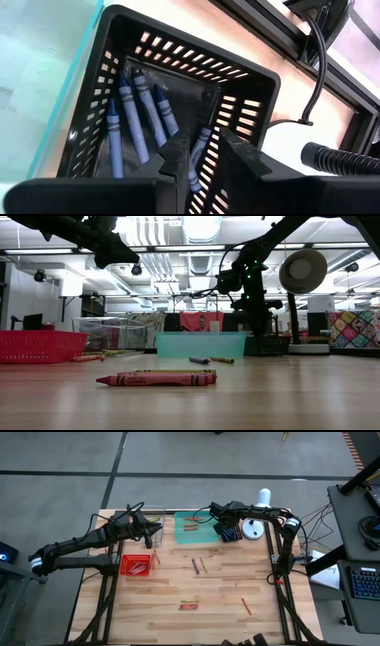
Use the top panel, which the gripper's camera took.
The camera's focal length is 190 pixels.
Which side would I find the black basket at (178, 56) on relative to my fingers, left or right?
From what I can see, left.
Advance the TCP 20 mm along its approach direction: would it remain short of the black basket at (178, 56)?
yes
